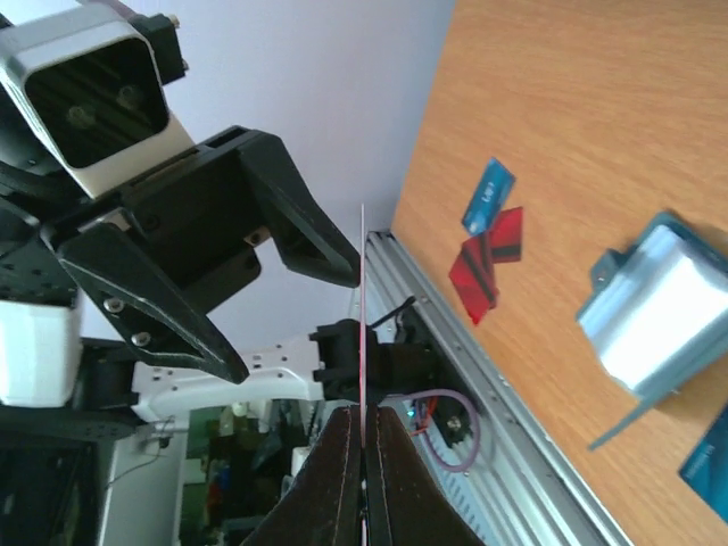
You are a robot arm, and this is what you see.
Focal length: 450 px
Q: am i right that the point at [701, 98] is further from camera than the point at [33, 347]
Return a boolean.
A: false
